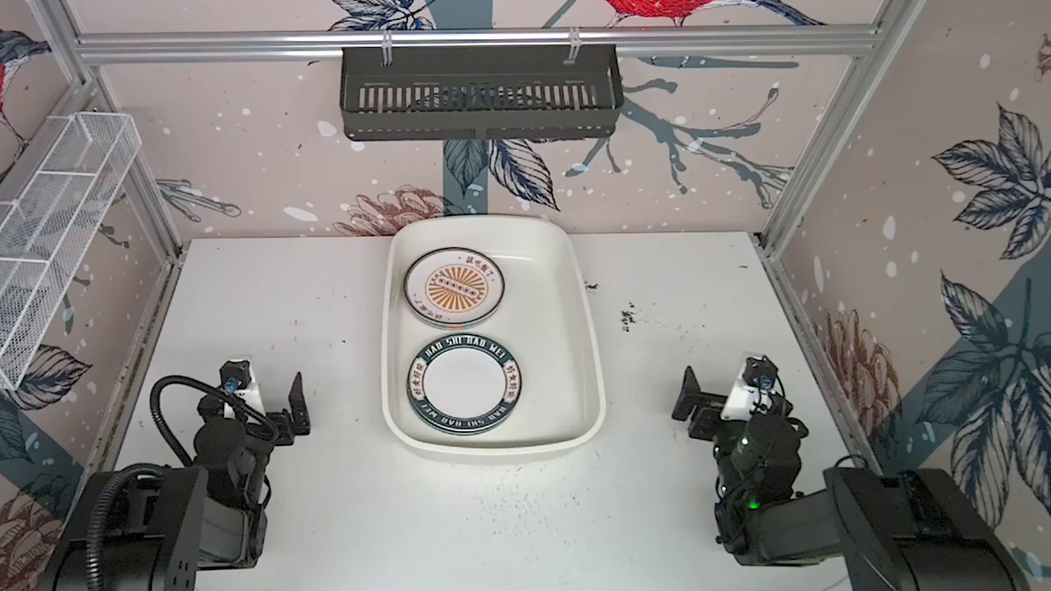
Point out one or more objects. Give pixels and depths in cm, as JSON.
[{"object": "orange sunburst plate", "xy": [447, 288], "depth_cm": 113.3}, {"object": "horizontal aluminium frame bar", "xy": [473, 43], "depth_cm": 92.7}, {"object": "black hanging wire basket", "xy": [386, 93], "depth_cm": 95.6}]
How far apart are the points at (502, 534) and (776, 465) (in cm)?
37.0
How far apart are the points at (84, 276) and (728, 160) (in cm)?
112.1
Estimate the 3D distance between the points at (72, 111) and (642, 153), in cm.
92.8
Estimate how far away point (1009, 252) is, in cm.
72.6
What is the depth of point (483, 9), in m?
0.94
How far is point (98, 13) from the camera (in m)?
0.93
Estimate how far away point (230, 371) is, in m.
0.78
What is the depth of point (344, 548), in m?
0.89
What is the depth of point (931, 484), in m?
0.51
